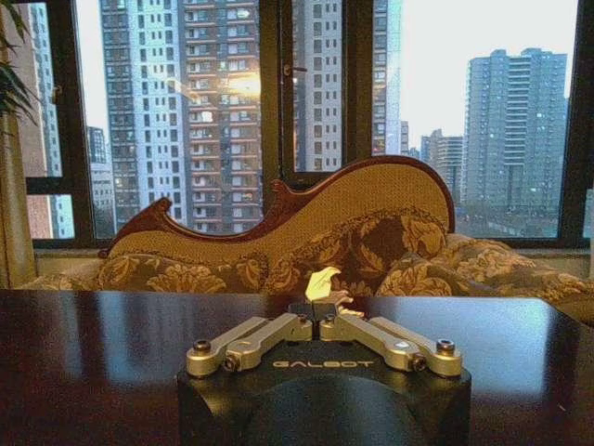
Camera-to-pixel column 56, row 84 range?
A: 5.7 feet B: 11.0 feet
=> A
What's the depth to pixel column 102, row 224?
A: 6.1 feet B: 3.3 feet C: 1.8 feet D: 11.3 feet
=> A
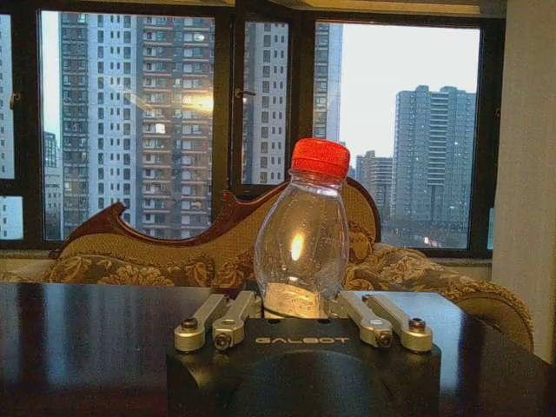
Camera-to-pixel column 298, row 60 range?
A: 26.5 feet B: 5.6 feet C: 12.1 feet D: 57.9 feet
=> B
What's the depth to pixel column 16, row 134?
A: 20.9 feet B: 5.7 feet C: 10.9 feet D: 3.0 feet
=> B
